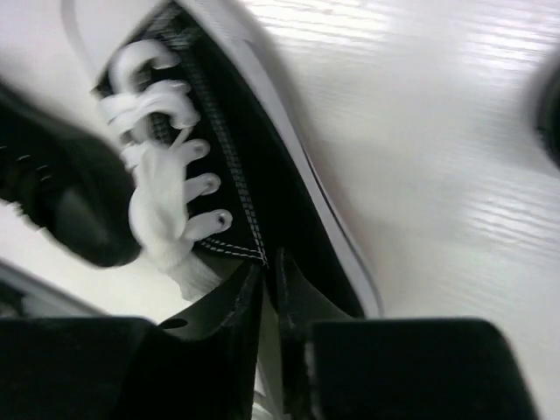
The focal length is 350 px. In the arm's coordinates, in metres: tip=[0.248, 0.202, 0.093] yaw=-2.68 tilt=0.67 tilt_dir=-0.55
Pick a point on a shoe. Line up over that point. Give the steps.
Shoe: pixel (65, 178)
Going straight down, the gripper lands at: (317, 211)
Offset right in the picture ≈ -0.157 m
Offset up in the picture ≈ 0.018 m
Picture right, in the arm's axes = (cos(yaw), sin(yaw)) = (cos(-2.68), sin(-2.68)) = (-0.895, -0.445)
Picture up, in the arm's axes = (-sin(yaw), cos(yaw)) = (0.445, -0.895)
Move = offset right · picture right + offset up · picture up = -0.157 · (-0.895, -0.445) + 0.018 · (0.445, -0.895) = (0.149, 0.054) m
Target = tip + move = (0.248, 0.202) + (0.149, 0.054) = (0.397, 0.256) m
Length of the move = √(0.149² + 0.054²) = 0.158 m
Already lined up (within 0.02 m)? 0.158 ≥ 0.02, so no
